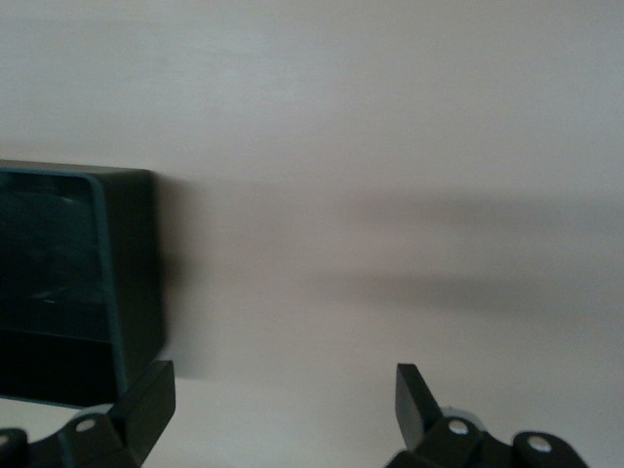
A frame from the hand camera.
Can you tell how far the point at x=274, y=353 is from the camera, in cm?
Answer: The depth is 44.1 centimetres.
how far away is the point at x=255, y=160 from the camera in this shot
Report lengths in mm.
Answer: Roughly 384 millimetres.
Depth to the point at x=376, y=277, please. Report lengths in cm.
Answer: Roughly 39.8 centimetres from the viewpoint.
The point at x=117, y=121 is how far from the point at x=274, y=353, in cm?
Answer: About 30.7 centimetres, straight-line.
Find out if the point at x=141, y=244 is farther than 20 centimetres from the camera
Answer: yes
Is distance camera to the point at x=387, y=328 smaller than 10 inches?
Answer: no
